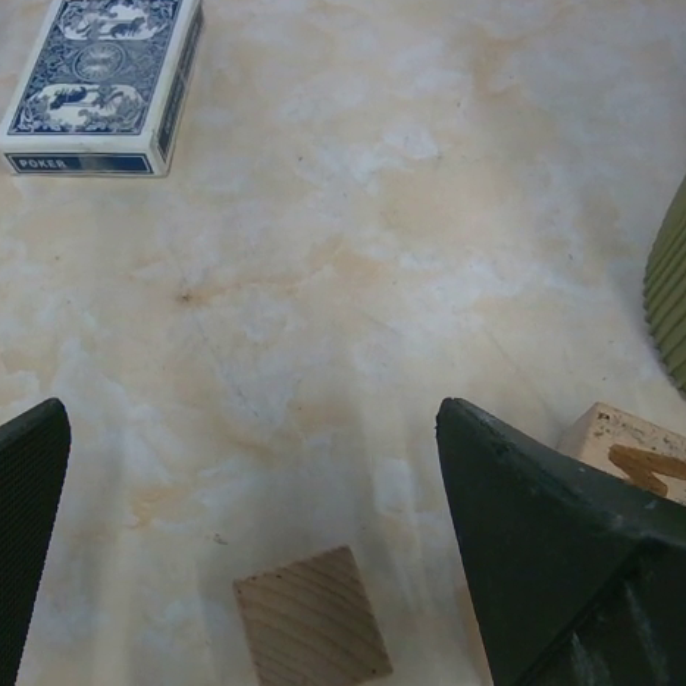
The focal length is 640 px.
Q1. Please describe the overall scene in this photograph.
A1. The scene shows a cream and pale grey marbled surface viewed from above, with two dark gripper fingers extending in from the lower left and lower right. A blue and white card box lies at the upper left, and a plain wooden block sits between the fingers near the bottom. At the right are a ribbed green object, only partly in view, and another wooden piece with a brown marking, partly hidden by the right finger.

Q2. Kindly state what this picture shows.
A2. The picture shows a gripper's view of a marbled surface holding a box of playing cards, wooden blocks and part of a ribbed green object.

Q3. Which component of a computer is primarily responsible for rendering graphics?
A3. The graphics processing unit (GPU).

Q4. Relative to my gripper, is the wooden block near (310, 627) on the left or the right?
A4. right

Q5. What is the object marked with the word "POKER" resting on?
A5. It is resting on a pale, marble-patterned surface.

